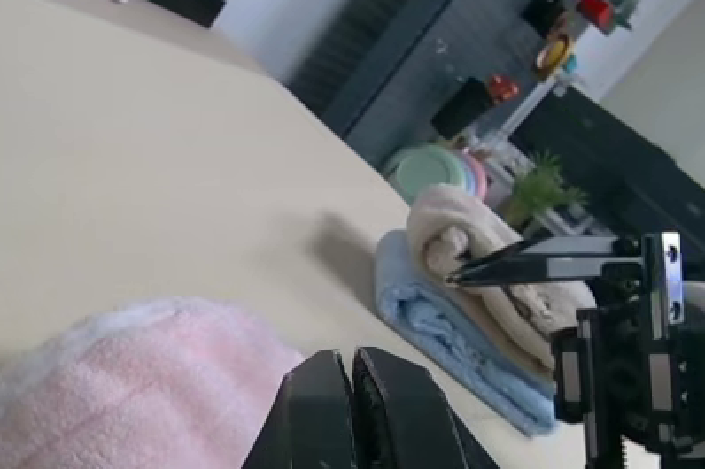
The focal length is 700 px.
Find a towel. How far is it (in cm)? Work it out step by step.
Pixel: (415, 305)
Opposite edges: (376, 257), (545, 433)
Size in the image = √((545 - 376)² + (433 - 257)²) = 244 px
True size ≈ 16.7 cm
Depth = focal length × true size / size in the image = 700 × 16.7 / 244 = 47.9 cm
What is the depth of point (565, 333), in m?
0.271
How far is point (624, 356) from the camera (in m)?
0.250
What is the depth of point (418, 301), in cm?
45.8
